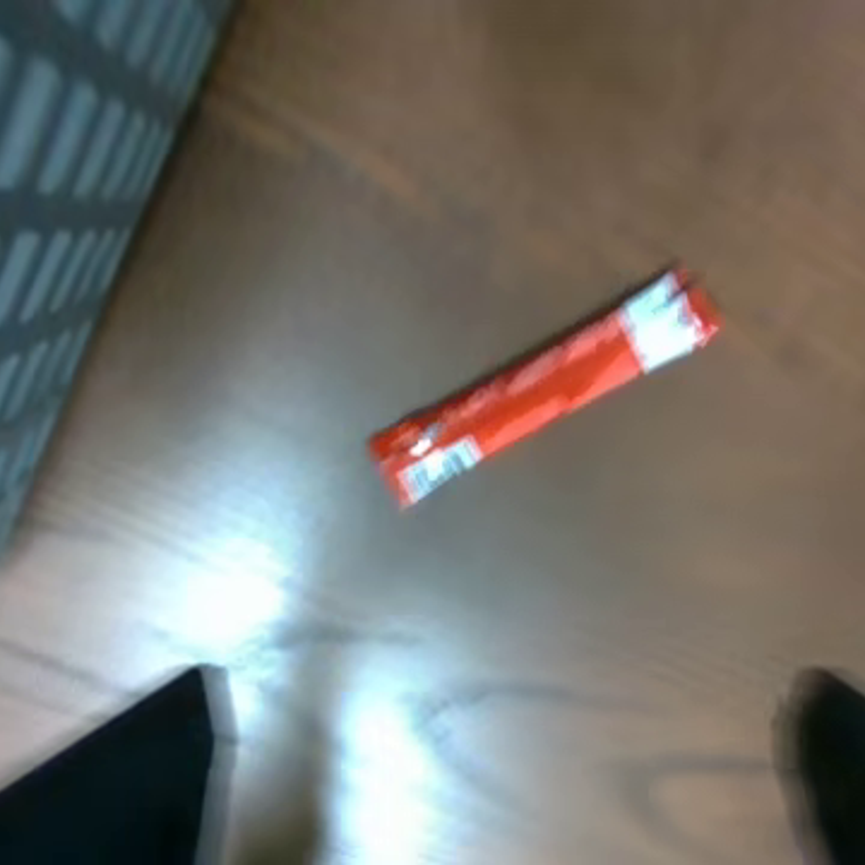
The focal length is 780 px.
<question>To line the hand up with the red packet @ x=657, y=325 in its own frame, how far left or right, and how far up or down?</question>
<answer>68 millimeters right, then 36 millimeters down</answer>
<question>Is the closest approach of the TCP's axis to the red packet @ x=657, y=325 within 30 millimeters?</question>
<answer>no</answer>
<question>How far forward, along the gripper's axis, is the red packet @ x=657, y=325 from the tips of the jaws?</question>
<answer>254 millimeters</answer>
